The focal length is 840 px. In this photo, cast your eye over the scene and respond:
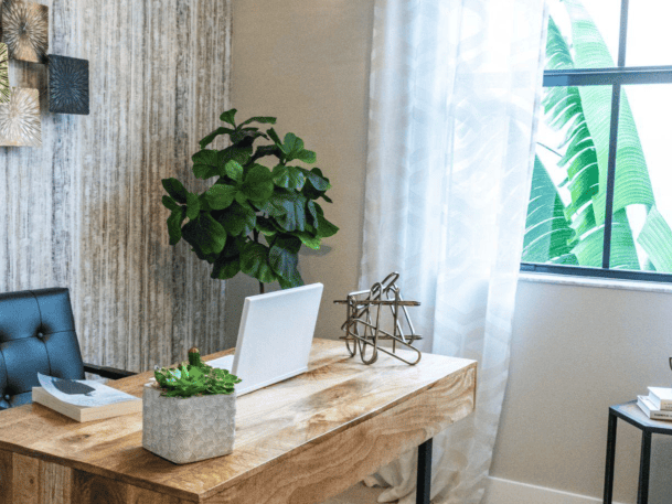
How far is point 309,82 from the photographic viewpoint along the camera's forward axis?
3.60 meters

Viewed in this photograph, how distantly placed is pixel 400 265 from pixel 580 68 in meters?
1.02

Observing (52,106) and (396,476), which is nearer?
(52,106)

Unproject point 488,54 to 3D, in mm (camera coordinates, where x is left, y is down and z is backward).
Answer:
(-565, -738, -3178)

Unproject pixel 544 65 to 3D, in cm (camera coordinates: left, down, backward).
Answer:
(-78, -70, -322)

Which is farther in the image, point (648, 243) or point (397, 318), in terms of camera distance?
point (648, 243)

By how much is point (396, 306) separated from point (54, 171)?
4.21 feet

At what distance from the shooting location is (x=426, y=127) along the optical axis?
3.30 meters

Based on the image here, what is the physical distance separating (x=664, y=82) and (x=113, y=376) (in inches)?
88.1

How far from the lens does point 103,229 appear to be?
3.09 m

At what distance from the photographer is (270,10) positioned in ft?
12.1

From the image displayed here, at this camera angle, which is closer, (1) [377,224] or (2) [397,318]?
(2) [397,318]

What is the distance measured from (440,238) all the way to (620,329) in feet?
2.38

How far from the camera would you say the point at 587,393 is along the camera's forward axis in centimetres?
317

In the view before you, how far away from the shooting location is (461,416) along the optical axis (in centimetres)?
254

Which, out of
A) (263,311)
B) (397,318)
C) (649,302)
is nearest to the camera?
(263,311)

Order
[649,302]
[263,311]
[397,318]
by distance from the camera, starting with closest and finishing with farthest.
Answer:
[263,311], [397,318], [649,302]

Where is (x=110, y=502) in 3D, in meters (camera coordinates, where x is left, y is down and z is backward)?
(0.41, 0.46, -1.51)

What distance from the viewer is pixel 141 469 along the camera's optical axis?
1526 millimetres

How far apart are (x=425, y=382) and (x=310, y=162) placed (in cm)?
118

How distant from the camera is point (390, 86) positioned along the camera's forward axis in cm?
336

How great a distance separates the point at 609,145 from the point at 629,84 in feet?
0.76

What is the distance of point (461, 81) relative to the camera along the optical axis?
3.21 metres
